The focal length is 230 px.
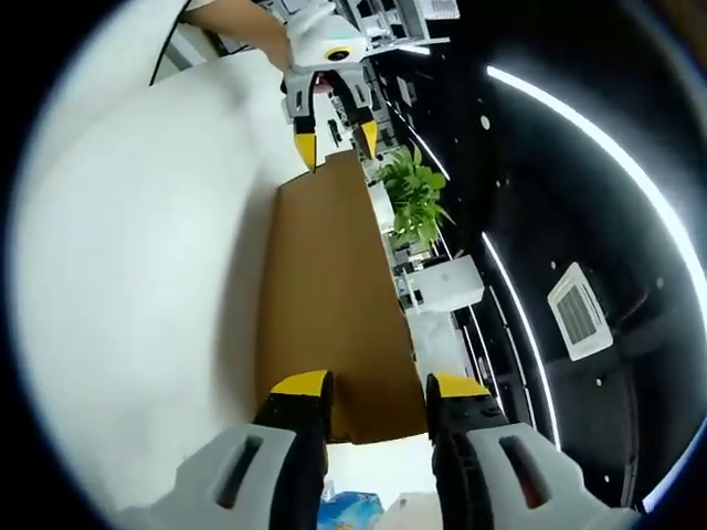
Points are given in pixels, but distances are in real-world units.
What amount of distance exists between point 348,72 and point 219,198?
0.661 feet

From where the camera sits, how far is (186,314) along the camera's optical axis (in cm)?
10.2

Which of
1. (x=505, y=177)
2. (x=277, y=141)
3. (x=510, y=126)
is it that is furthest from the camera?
(x=505, y=177)

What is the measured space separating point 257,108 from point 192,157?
20.0 cm

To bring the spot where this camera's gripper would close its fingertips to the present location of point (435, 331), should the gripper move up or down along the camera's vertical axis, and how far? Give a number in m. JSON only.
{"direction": "down", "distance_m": 0.275}

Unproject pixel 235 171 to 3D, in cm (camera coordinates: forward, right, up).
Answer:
(18.7, -13.6, 9.7)

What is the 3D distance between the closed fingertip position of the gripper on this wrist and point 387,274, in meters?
0.056

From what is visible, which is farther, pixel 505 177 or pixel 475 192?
pixel 475 192

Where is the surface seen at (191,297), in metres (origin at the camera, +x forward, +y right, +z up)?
(0.110, -0.111, -0.017)

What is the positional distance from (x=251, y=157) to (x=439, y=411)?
288mm

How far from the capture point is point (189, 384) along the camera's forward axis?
3.36 inches

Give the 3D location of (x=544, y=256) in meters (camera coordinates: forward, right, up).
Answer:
(2.519, 2.307, 0.171)

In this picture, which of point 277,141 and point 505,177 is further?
point 505,177

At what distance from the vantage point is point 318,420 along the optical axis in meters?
0.068

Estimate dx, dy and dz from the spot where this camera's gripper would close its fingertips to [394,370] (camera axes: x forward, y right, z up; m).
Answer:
(-0.016, 0.000, 0.003)

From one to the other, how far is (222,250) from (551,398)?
4.516 metres

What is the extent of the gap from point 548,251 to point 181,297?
3311mm

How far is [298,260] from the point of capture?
18.4 centimetres

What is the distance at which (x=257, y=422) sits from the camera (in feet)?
0.203

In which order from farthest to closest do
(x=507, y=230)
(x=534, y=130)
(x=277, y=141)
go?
(x=507, y=230) → (x=534, y=130) → (x=277, y=141)

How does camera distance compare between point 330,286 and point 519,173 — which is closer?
point 330,286

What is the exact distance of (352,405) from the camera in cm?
10.7

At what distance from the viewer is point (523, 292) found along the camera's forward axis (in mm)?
3363

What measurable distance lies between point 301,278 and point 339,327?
0.056 metres

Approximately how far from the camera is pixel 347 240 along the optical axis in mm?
176

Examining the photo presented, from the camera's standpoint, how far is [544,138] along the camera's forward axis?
5.606ft

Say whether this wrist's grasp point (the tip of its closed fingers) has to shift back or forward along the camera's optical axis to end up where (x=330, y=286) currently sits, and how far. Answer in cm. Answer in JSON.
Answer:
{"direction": "forward", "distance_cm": 3.0}
